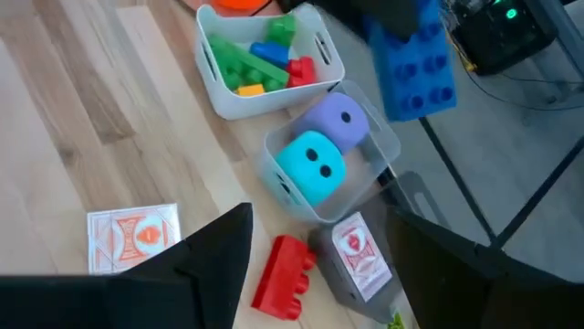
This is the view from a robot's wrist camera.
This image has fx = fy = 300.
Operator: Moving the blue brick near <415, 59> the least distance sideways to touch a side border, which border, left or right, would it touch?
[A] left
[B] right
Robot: [B] right
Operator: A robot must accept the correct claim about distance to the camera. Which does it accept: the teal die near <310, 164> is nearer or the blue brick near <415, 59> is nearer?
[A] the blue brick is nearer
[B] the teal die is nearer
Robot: [A] the blue brick is nearer
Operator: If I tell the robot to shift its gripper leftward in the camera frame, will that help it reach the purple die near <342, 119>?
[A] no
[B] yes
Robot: [A] no
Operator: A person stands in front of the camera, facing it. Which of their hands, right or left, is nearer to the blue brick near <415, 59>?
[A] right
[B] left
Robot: [B] left
